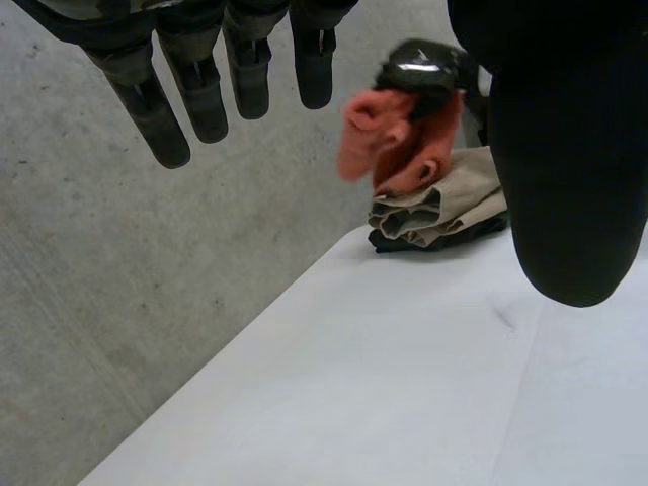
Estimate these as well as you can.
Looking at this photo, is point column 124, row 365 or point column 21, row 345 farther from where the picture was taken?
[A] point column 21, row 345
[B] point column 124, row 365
B
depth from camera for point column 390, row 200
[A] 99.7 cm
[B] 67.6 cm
B
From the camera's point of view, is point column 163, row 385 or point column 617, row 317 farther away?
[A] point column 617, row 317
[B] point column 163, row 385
B
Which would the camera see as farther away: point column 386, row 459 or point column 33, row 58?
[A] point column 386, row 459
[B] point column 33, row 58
B
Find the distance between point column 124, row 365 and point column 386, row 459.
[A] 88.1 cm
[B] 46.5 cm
B
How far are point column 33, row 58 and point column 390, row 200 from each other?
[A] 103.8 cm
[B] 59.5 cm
B
